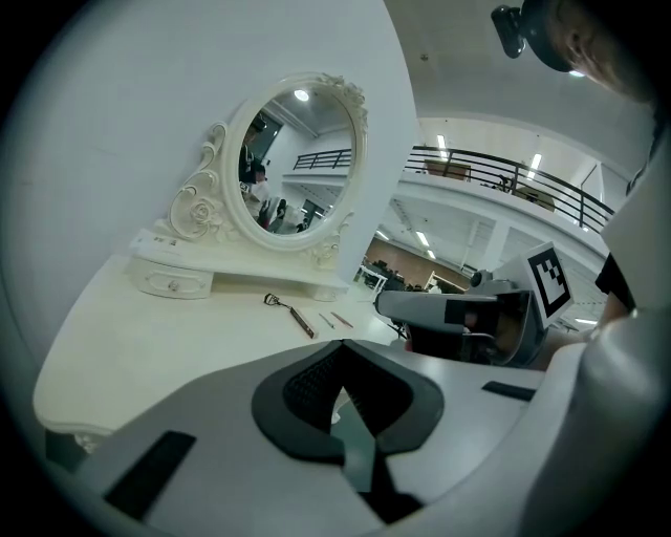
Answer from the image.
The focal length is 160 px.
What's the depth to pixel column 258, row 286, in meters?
0.526 meters
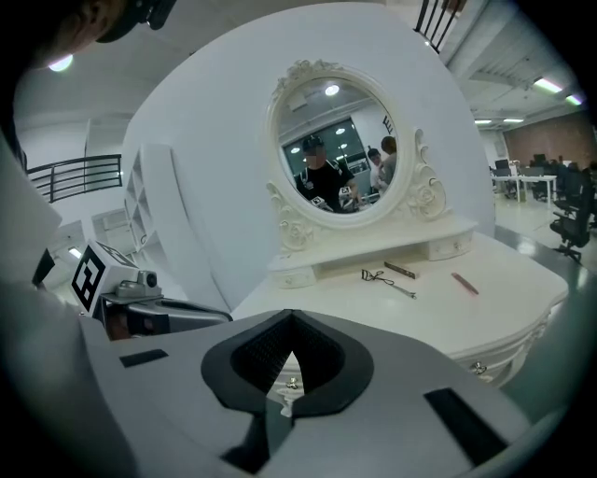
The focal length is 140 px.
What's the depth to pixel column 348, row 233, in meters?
0.519 meters
